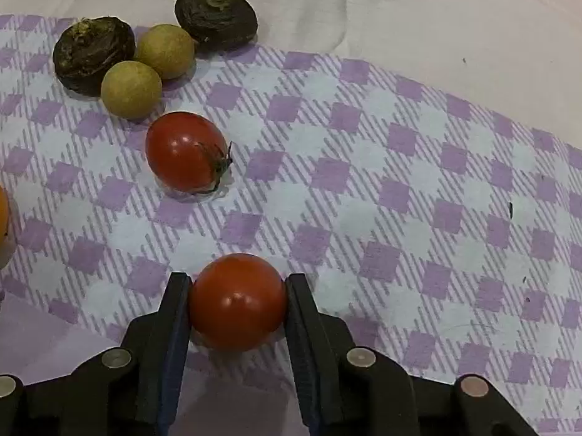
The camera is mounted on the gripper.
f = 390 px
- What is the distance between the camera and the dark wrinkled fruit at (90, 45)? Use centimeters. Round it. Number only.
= 15
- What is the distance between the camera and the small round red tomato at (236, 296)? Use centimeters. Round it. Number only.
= 10
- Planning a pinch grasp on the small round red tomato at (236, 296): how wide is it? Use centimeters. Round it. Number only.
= 3
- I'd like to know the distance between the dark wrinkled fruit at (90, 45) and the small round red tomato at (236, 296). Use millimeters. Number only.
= 119
